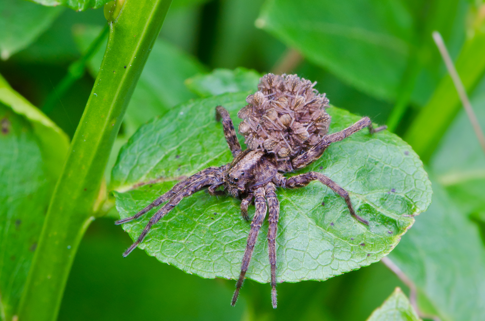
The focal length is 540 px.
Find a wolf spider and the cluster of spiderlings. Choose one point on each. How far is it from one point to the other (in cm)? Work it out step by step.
Wolf spider: pixel (251, 187), depth ≈ 4.4 cm
Cluster of spiderlings: pixel (284, 116), depth ≈ 4.5 cm
Gap in the image plane ≈ 0.6 cm
Depth gap = 4.5 - 4.4 = 0.1 cm
Total distance = √(gap in the image plane² + depth gap²) = √(0.6² + 0.1²) = 0.6 cm
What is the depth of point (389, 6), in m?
0.060
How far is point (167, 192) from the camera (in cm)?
3.9
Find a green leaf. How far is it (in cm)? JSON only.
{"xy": [303, 211], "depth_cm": 3.6}
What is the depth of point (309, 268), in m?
0.033
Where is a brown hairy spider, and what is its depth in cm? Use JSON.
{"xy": [265, 159], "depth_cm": 4.6}
